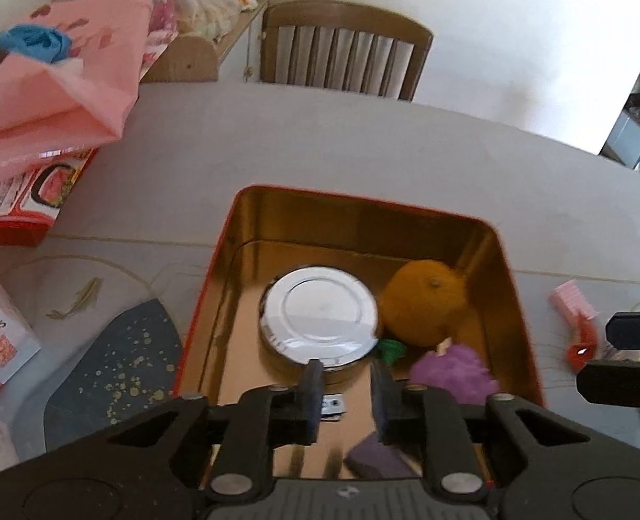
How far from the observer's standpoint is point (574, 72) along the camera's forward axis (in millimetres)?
1004

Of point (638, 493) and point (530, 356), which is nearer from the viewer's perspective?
point (638, 493)

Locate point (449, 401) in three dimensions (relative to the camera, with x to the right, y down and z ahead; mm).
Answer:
(33, 36, 91)

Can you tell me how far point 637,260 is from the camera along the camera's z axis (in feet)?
1.193

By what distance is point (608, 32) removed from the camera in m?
0.867

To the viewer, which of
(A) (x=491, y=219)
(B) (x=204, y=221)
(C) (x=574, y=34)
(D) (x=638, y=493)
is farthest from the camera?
(C) (x=574, y=34)

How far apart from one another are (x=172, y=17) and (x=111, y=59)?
296 millimetres

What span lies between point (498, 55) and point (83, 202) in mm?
1179

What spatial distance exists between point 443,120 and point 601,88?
1.062m

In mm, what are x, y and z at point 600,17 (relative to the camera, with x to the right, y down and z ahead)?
(877, -800, 833)

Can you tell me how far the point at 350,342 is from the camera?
0.724ft

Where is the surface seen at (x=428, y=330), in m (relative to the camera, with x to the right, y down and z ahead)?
(0.063, 0.040, 0.218)

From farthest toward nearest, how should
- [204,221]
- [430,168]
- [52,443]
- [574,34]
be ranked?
[574,34], [430,168], [204,221], [52,443]

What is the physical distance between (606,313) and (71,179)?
17.49 inches

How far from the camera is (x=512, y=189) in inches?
16.18

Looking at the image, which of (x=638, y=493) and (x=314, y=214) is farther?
(x=314, y=214)

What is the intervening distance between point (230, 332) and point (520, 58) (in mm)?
1228

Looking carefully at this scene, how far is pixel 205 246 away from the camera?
300 mm

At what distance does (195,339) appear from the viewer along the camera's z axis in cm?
18.6

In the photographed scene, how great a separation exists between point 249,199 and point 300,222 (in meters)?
0.041

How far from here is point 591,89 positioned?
104.1cm

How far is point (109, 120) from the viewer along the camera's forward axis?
0.193 metres
